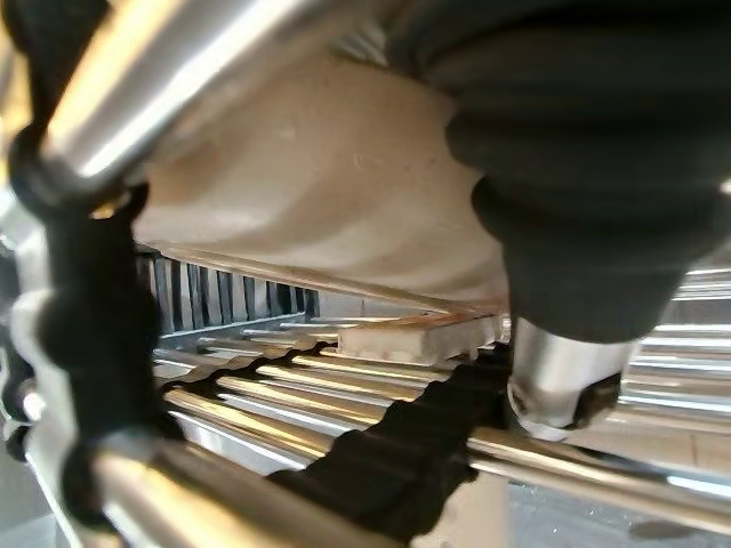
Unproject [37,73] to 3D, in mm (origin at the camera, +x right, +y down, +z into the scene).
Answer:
(-62, -41, 65)

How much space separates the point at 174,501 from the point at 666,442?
12.9 cm

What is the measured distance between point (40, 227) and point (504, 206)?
0.286 ft

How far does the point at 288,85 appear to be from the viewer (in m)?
0.07

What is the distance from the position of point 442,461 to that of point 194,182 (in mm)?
94

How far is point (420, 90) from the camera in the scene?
7.2 cm

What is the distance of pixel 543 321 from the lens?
0.07 m

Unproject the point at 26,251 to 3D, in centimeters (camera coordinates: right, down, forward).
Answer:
(-6.6, -0.8, 6.9)

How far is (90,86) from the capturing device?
0.196 feet

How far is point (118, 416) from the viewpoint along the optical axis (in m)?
0.07

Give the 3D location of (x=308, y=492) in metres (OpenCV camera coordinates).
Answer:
(-0.011, 0.036, 0.064)

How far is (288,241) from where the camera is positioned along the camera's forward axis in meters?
0.11

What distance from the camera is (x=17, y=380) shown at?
0.14 metres

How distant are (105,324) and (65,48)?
2.00 inches

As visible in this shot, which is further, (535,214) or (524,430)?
(524,430)

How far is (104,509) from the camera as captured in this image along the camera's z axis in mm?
65

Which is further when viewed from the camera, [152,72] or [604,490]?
[604,490]

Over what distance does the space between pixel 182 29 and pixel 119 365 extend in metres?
0.06

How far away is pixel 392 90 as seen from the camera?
74 millimetres

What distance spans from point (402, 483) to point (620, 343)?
50 millimetres

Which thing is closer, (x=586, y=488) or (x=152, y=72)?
(x=152, y=72)
